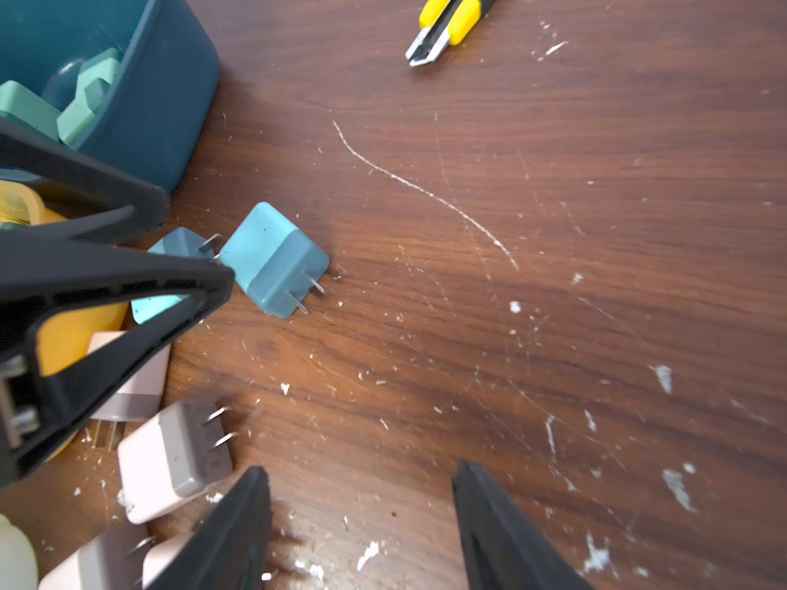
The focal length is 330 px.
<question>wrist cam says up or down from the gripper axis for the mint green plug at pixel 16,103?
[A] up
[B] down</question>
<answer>[A] up</answer>
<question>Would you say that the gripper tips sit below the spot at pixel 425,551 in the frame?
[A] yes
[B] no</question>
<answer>[B] no</answer>
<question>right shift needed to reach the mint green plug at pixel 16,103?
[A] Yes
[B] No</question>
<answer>[B] No</answer>
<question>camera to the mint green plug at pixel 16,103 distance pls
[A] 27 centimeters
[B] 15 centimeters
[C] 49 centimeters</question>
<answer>[A] 27 centimeters</answer>
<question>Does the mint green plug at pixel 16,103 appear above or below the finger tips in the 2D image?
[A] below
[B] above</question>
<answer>[B] above</answer>
